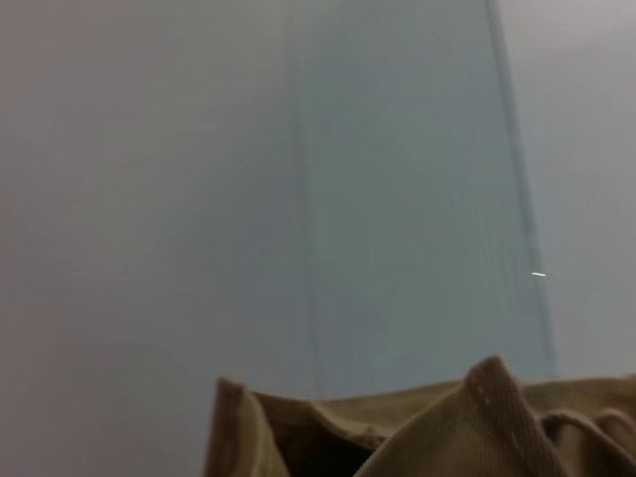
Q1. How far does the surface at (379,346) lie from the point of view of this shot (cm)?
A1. I'd say 68.7 cm.

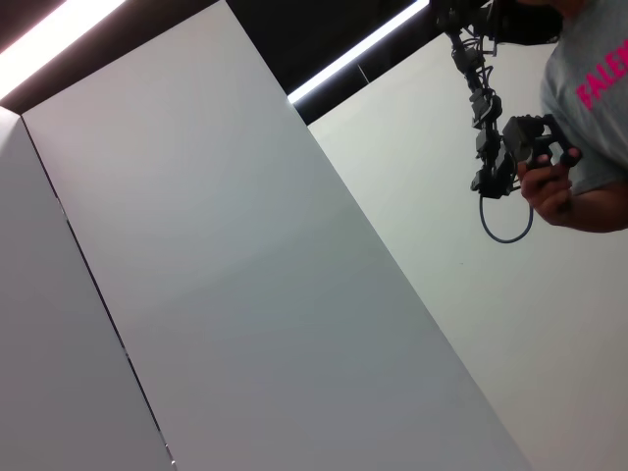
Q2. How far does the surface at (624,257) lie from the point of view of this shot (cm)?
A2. I'd say 225.5 cm.

